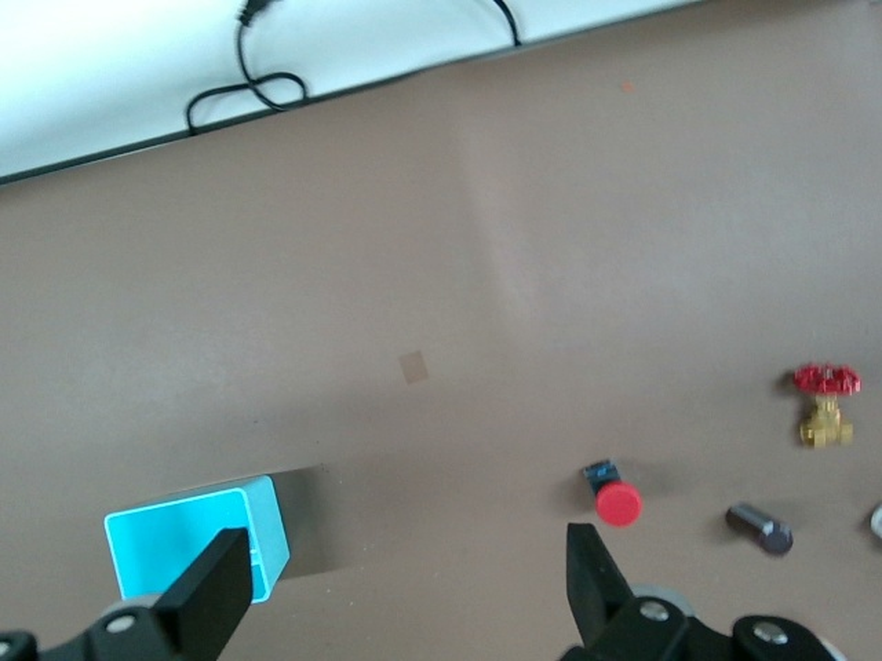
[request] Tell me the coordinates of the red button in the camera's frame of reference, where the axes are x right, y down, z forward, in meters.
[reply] (0.149, 0.142, 0.453)
